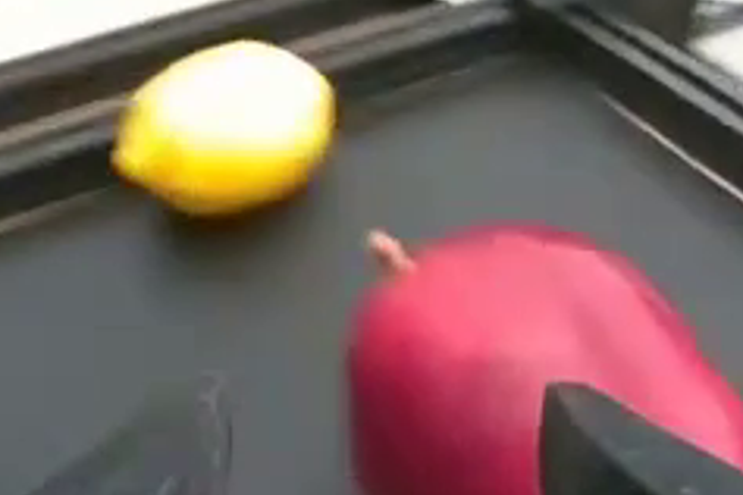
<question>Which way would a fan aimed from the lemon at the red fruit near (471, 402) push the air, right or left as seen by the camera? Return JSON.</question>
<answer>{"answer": "right"}</answer>
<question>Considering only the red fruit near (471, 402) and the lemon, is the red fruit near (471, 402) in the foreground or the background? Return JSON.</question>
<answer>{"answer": "the foreground"}</answer>
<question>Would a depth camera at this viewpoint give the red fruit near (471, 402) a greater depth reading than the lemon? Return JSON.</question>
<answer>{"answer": "no"}</answer>
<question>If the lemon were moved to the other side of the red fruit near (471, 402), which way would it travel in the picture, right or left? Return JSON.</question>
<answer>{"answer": "right"}</answer>
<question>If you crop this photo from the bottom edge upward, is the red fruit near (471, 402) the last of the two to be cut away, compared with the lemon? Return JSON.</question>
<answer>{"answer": "no"}</answer>
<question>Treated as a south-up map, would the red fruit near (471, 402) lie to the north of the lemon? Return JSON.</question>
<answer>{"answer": "yes"}</answer>
